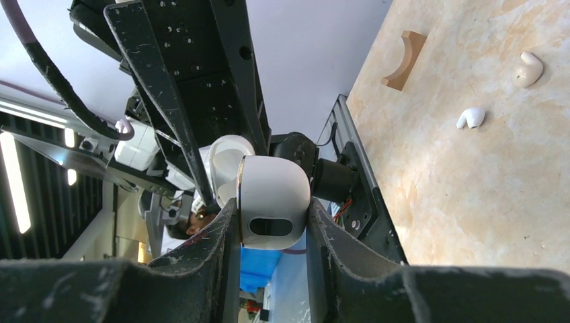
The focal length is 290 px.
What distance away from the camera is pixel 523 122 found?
8.36 inches

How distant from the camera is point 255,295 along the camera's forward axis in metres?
0.89

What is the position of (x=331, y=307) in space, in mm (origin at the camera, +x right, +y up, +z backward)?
(13, -40, -81)

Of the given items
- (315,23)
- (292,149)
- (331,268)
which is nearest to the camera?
(331,268)

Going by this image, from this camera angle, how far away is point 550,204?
18.0cm

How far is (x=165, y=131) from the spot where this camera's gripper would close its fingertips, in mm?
99

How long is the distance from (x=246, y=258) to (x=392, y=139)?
56.4 cm

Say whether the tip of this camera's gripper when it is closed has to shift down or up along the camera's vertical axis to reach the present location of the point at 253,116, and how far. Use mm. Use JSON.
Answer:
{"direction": "up", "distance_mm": 48}

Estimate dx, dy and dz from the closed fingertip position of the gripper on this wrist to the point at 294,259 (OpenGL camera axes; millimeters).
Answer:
(26, -200, -521)

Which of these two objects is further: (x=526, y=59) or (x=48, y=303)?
(x=526, y=59)

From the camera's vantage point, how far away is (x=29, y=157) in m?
2.66

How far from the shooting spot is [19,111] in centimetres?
72.9

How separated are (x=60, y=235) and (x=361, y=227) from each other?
4.10 metres

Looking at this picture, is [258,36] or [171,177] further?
[258,36]

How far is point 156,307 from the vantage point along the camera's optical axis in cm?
4.8

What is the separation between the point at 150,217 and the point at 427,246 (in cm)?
64.4

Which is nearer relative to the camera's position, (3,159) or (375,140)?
(375,140)

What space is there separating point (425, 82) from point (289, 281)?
50.0 cm

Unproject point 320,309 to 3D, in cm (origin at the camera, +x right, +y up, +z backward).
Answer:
(1.2, -5.1, -10.1)

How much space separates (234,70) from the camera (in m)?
0.17

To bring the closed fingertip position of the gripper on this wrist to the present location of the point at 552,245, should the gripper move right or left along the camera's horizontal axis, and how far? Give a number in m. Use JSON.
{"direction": "right", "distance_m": 0.164}

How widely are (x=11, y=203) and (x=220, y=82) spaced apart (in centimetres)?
337.2

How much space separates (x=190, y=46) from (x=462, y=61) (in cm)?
27.2

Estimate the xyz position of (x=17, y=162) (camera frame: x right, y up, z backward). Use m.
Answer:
(-2.344, 0.009, -2.512)

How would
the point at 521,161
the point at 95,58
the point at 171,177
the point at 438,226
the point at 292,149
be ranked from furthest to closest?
the point at 95,58
the point at 171,177
the point at 292,149
the point at 438,226
the point at 521,161

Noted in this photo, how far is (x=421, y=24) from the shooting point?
1.339 ft

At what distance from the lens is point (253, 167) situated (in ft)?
0.39
